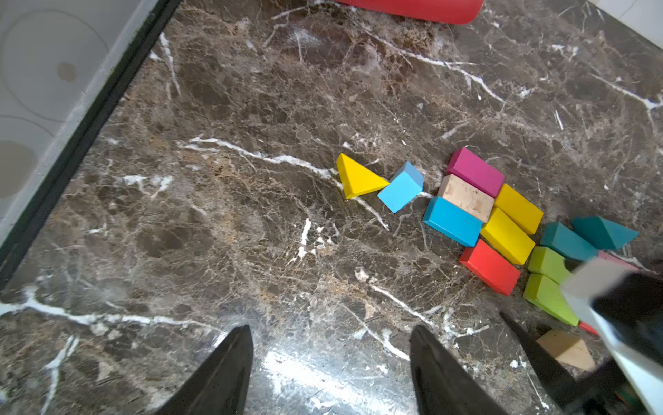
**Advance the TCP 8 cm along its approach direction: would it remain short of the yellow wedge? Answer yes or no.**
yes

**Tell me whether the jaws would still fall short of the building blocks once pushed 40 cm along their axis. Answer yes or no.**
no

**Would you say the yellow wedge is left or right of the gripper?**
right

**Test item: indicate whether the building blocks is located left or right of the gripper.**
right

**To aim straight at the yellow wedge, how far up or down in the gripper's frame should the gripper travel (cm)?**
1.0 up

